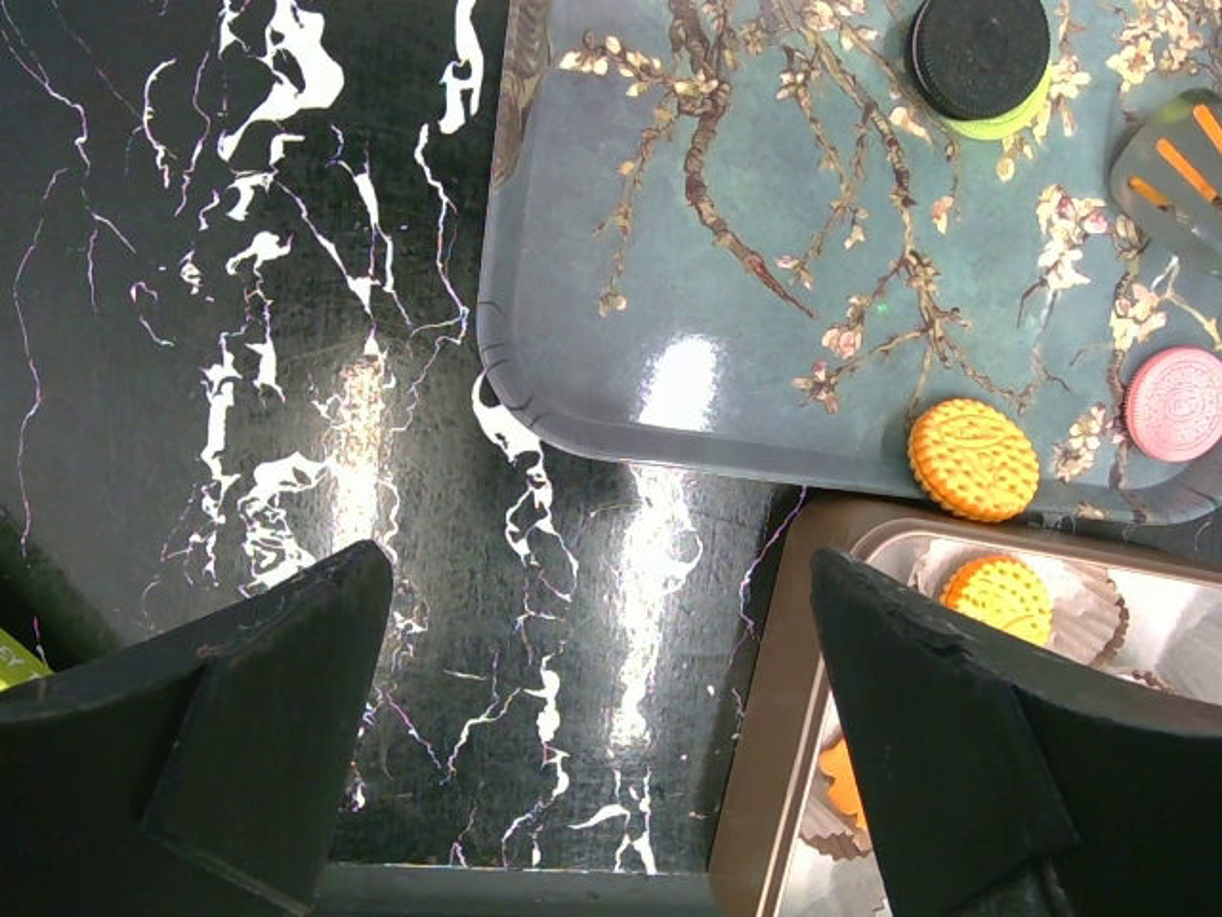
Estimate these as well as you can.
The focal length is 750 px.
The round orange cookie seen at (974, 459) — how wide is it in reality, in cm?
About 4.6 cm across.
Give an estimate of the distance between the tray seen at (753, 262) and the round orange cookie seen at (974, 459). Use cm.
~10.5 cm
